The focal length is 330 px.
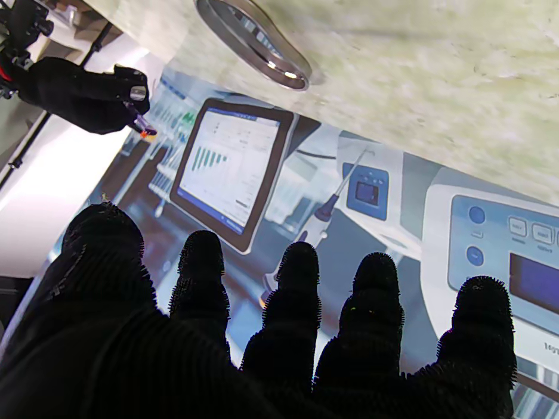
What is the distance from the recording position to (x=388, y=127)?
47.8 cm

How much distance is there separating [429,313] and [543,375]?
156 mm

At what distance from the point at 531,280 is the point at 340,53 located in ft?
1.432

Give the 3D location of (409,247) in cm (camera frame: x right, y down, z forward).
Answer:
(23.0, 6.7, 58.5)

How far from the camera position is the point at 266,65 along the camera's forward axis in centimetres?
47.9

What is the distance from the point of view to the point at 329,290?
0.621 m

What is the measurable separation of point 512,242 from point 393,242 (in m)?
0.178

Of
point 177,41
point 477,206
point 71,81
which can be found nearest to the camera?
point 71,81

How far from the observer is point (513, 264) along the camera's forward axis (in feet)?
1.674

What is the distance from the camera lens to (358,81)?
0.400m

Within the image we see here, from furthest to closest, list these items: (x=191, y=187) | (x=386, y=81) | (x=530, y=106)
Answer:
(x=191, y=187), (x=386, y=81), (x=530, y=106)

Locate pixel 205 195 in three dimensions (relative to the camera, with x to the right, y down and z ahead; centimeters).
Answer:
(-20.0, -3.8, 87.3)

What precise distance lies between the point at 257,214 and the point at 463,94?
52.2 cm

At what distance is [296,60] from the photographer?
42.3 centimetres

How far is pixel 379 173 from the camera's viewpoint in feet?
2.168

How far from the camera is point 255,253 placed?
732 millimetres

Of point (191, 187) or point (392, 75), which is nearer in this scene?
point (392, 75)

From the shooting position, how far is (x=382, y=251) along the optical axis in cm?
60.3

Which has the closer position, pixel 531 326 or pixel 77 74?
pixel 77 74

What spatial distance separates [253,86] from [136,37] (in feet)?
1.272

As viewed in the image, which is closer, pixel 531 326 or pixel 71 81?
pixel 71 81

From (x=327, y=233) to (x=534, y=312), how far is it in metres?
0.345

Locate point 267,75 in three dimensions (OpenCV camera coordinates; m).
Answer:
(-0.019, -0.209, 0.508)
